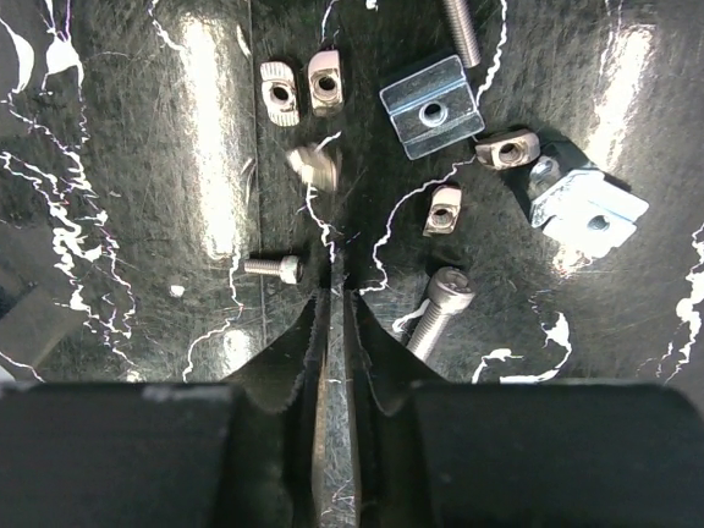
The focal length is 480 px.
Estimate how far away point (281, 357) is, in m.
0.093
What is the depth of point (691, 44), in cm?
10.8
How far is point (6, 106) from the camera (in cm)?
12.7
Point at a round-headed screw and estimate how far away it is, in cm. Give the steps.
Position in the image: (289, 270)
Edges: (245, 270), (302, 270)
Span in pixels = 302 − 245 = 57 px
True span ≈ 1.8 cm
Distance from the camera = focal length × true span / span in pixels = 480 × 1.8 / 57 = 15.2 cm
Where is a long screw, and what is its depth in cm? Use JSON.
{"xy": [467, 48], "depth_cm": 10.9}
